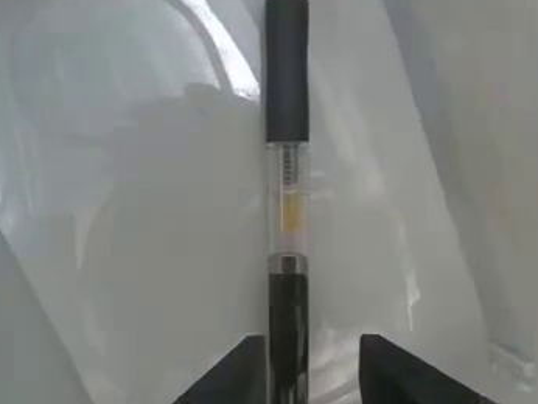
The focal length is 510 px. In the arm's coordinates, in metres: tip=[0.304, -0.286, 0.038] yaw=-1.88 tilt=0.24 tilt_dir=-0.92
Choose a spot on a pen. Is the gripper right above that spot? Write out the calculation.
Pen: at (286, 216)
Spot straight below the gripper: (286, 312)
Gap right in the image ~ 0.001 m
Gap up in the image ~ 0.027 m
Image right, in the arm's axes = (cos(yaw), sin(yaw)) = (cos(-1.88), sin(-1.88)) = (-0.304, -0.953)
Image up, in the arm's axes = (-sin(yaw), cos(yaw)) = (0.953, -0.304)
Move = gap right * image right + gap up * image up = 0.001 * (-0.304, -0.953) + 0.027 * (0.953, -0.304) = (0.025, -0.009) m
Target = tip + move = (0.304, -0.286) + (0.025, -0.009) = (0.329, -0.295) m
Length of the move = sqrt(0.025**2 + (-0.009)**2) = 0.027 m
Lined up (within 0.02 m)? 0.027 >= 0.02, so no
